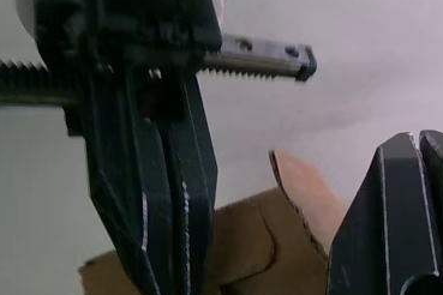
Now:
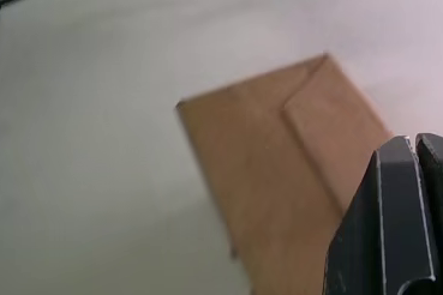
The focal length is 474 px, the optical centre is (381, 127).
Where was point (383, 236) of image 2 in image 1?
on the gripper
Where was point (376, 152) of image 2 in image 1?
on the gripper
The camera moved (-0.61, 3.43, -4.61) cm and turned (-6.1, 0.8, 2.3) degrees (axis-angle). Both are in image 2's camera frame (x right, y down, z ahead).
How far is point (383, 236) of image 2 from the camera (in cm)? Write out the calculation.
Match in image 1: it moves with the camera, so can't triangulate
Estimated depth ≈ 6.4 cm
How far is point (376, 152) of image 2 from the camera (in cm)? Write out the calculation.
Match in image 1: it moves with the camera, so can't triangulate
Estimated depth ≈ 8.3 cm
